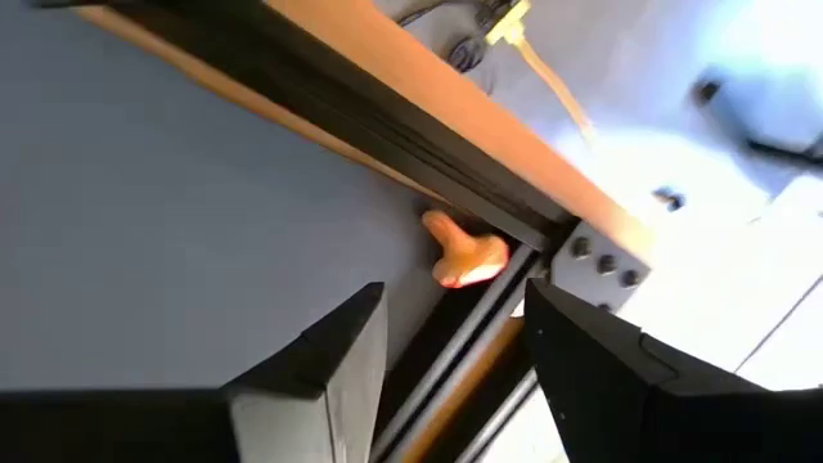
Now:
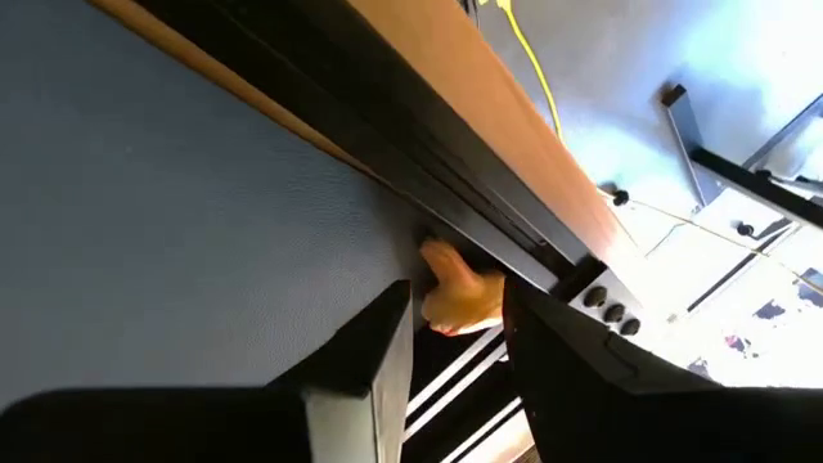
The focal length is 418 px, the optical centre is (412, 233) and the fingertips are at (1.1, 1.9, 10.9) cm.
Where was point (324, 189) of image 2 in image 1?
[326, 177]
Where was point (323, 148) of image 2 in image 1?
[325, 145]
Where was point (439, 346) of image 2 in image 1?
[450, 298]
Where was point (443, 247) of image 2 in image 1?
[439, 216]
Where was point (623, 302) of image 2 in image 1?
[614, 254]
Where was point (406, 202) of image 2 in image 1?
[403, 185]
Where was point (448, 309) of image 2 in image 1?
[451, 264]
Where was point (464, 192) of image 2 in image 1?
[452, 173]
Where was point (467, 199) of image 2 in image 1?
[455, 178]
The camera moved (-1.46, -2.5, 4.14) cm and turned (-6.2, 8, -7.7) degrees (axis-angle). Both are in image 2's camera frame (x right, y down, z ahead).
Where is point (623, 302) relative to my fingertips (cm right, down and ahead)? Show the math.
Same point in image 1: (614, 254)
Lens distortion: small
With the camera's turn undone = (614, 254) rotated by (6.2, -8, 7.7) degrees = (544, 230)
Disparity in x = 544 - 623 = -79 px
Pixels from centre = 544 - 412 = 132 px
Depth = (focal length * move right - pixels from centre * move ahead) / disparity = (418 * (-1.46) - 132 * 4.14) / (-79) = (-610.28 - 546.48) / (-79) = -1156.76 / (-79) = 14.6 cm
Right of the camera = (x - centre x) * depth / focal length = (623 - 412) * 14.6 / 418 = 7.4 cm
Down from the camera = (y - centre y) * depth / focal length = (302 - 233) * 14.6 / 418 = 2.4 cm
From the fingertips = (right, down, depth) - fingertips = (7.4, 2.4, 14.6) - (1.1, 1.9, 10.9) = (6.3, 0.5, 3.7) cm
Between the fingers? no
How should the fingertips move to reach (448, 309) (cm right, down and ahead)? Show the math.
Same point in image 1: (451, 264)
Lens distortion: small
With the camera's turn undone = (451, 264) rotated by (6.2, -8, 7.7) degrees = (391, 220)
Disparity in y = 220 - 309 = -89 px
Pixels from centre = 220 - 233 = -13 px
Depth = (focal length * move down - pixels from centre * move ahead) / disparity = (418 * (-2.5) - (-13) * 4.14) / (-89) = (-1045 - (-53.82)) / (-89) = -991.18 / (-89) = 11.1 cm
Right of the camera = (x - centre x) * depth / focal length = (448 - 412) * 11.1 / 418 = 1.0 cm
Down from the camera = (y - centre y) * depth / focal length = (309 - 233) * 11.1 / 418 = 2.0 cm
From the fingertips = (right, down, depth) - fingertips = (1.0, 2.0, 11.1) - (1.1, 1.9, 10.9) = (-0.1, 0.1, 0.2) cm
Between the fingers? yes
